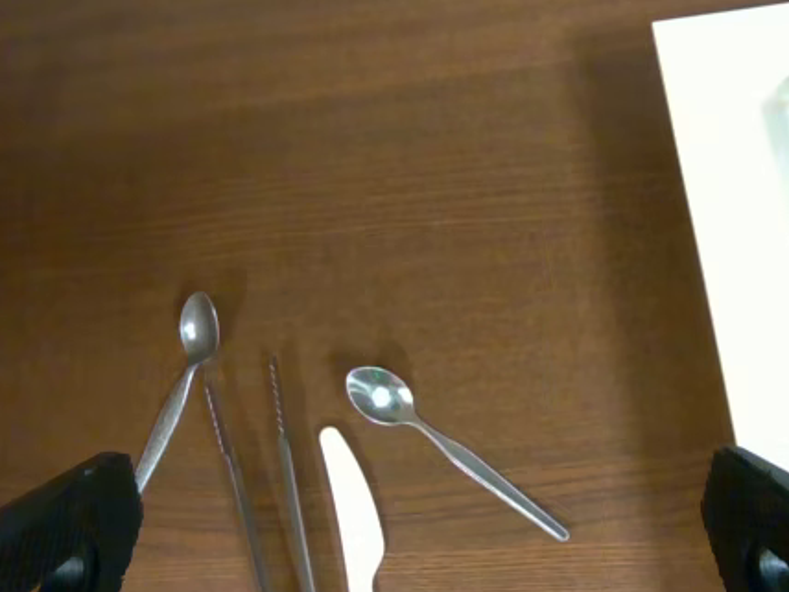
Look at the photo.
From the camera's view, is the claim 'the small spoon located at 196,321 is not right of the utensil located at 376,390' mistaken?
No
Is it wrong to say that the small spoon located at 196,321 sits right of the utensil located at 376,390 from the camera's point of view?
Yes
